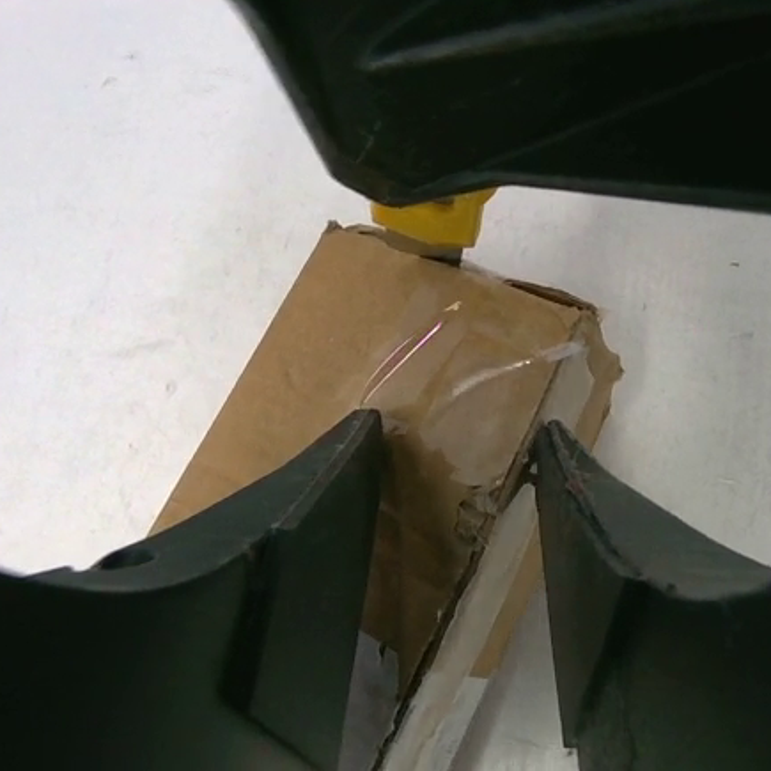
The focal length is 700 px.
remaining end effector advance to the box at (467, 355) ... 1.4 cm
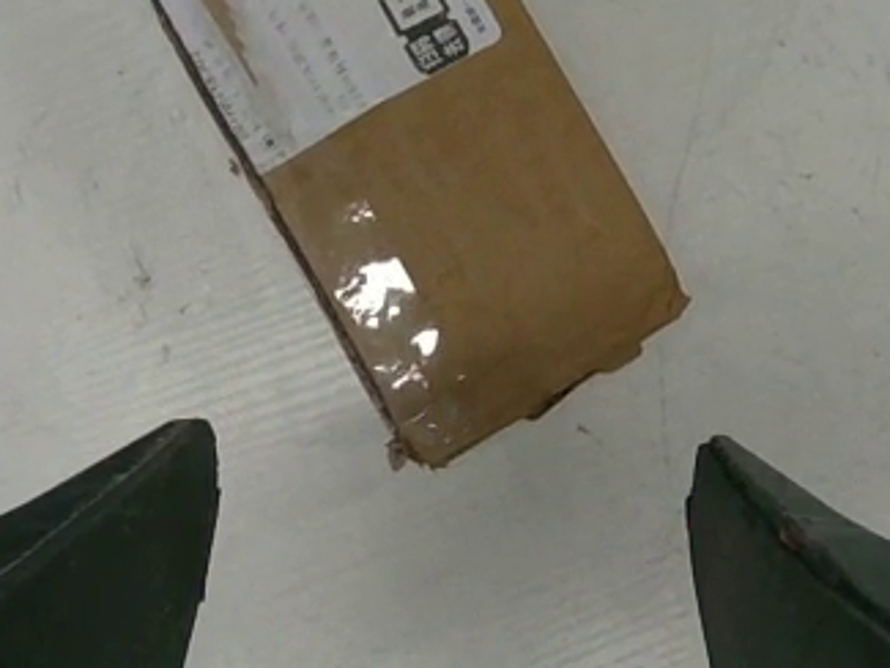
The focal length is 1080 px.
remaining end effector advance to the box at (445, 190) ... 8.9 cm
